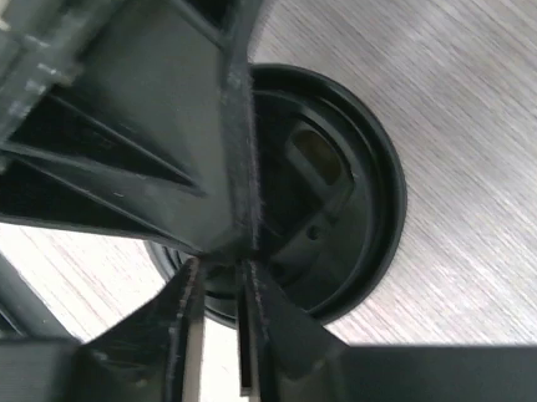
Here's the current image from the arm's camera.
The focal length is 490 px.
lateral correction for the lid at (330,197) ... Right.
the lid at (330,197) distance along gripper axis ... 13 mm.
